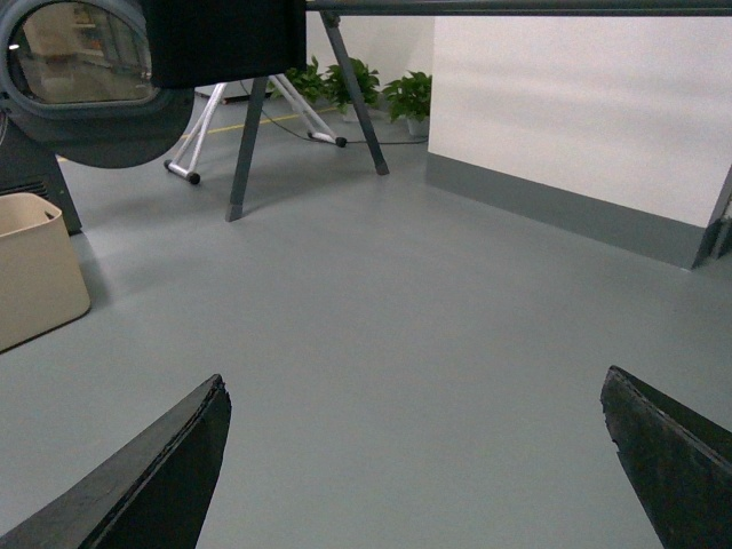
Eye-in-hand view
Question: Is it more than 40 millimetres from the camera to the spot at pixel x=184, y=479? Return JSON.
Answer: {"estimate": true}

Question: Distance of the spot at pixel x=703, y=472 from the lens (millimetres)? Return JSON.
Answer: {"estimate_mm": 72}

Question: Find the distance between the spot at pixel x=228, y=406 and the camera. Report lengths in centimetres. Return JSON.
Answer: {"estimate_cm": 10}

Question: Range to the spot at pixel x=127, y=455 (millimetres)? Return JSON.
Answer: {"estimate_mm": 73}

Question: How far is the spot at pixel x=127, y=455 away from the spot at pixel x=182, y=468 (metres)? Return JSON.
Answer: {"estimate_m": 0.01}

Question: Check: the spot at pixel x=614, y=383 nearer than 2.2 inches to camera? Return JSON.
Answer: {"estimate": false}

